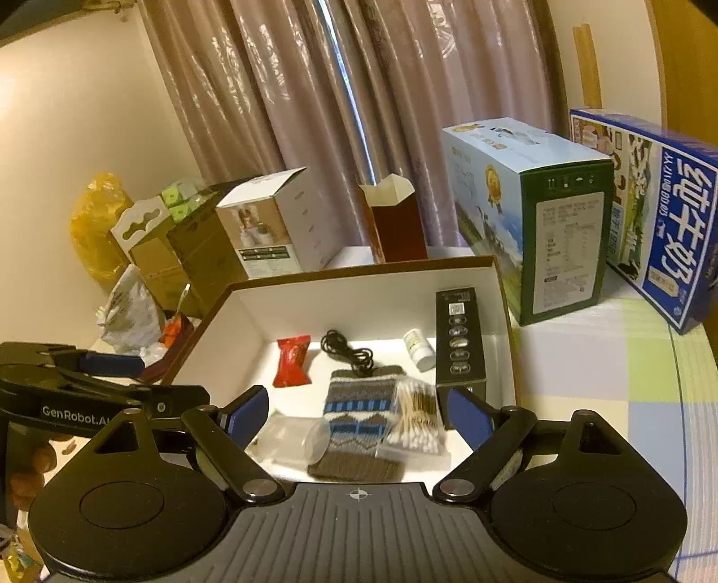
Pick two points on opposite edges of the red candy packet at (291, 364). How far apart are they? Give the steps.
True size ~ 6.5 cm
Endpoints: (291, 337), (291, 386)
Size in the image = 386 - 337 = 49 px
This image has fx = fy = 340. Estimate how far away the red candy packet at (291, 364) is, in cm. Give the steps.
Distance from the camera = focal length * true size / size in the image = 340 * 6.5 / 49 = 45.1 cm
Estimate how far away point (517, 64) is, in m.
0.86
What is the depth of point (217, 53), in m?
1.12
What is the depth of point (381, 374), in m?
0.38
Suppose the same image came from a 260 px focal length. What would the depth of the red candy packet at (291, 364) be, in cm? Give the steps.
Distance from the camera = focal length * true size / size in the image = 260 * 6.5 / 49 = 34.5 cm
